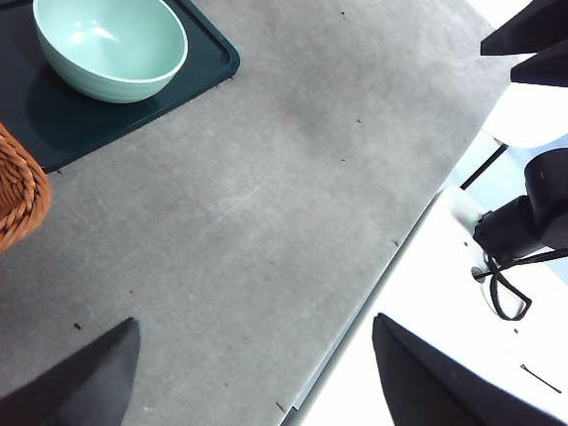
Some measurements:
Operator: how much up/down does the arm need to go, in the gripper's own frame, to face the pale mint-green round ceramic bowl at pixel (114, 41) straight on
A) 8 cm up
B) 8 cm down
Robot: A) 8 cm up
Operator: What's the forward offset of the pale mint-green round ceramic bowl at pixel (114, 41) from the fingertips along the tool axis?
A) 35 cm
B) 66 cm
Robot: A) 35 cm
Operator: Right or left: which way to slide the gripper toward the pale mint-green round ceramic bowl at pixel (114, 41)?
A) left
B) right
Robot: A) left
